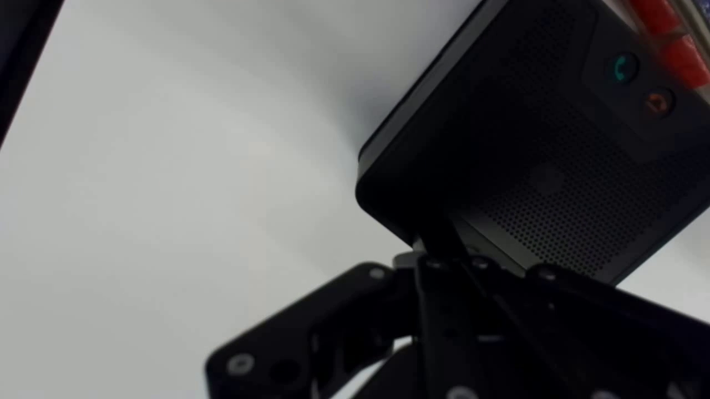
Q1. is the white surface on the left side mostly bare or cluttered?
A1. mostly bare

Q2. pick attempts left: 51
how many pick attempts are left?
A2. 51 pick attempts

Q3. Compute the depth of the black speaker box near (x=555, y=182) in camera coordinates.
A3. About 169 millimetres

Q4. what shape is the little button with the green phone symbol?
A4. it's round.

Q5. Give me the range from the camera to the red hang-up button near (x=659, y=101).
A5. About 157 millimetres

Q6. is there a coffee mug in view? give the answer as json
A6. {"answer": "no"}

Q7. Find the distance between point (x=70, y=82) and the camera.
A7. About 239 millimetres

